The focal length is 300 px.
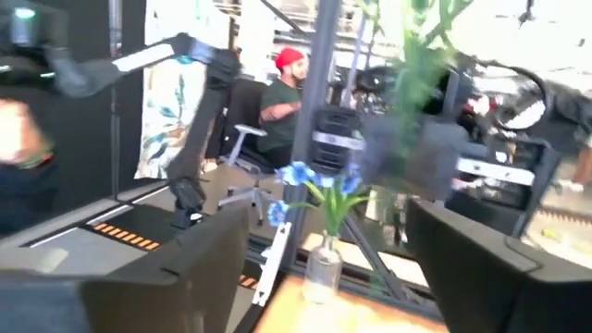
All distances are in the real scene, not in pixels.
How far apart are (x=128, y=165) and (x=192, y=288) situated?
277.5 cm

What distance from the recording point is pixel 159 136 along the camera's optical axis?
8.525 feet

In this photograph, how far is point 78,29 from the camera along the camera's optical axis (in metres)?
1.79

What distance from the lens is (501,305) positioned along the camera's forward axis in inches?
2.42

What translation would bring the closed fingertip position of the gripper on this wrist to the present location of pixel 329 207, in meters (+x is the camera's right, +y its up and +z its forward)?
(0.048, -0.054, 0.397)

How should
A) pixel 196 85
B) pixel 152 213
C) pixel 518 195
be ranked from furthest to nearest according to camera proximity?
pixel 196 85, pixel 152 213, pixel 518 195

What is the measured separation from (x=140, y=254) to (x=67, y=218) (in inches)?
27.36

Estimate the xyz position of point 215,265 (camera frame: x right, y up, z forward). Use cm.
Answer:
(-2.0, -2.6, 7.6)

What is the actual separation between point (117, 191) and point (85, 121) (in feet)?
2.15

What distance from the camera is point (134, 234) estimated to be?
2.02m

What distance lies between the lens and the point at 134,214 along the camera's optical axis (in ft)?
7.50

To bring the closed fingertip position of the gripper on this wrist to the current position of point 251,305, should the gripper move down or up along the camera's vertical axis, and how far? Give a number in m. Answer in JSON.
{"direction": "down", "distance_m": 0.218}

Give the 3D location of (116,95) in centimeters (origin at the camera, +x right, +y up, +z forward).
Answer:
(-132.9, 51.2, 219.8)

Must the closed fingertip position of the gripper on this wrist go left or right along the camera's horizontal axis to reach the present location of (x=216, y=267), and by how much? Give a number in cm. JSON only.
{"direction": "left", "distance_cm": 3.1}

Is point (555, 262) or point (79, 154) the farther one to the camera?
point (79, 154)

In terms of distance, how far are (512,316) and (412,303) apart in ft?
1.82

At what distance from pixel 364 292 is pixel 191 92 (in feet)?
8.58

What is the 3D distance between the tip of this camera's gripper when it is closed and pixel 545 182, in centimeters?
21.9

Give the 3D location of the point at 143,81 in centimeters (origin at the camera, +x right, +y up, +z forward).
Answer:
(-120.2, 65.8, 235.7)

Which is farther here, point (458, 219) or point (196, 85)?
point (196, 85)

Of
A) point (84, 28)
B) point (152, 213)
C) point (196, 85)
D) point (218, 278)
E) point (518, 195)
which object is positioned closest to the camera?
point (218, 278)

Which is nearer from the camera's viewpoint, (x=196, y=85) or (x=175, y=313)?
(x=175, y=313)

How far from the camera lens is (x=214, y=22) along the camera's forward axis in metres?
2.79

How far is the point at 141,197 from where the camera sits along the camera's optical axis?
2553 millimetres

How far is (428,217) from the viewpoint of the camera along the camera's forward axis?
0.09m

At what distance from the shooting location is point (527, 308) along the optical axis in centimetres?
5.5

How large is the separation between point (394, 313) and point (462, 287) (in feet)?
1.76
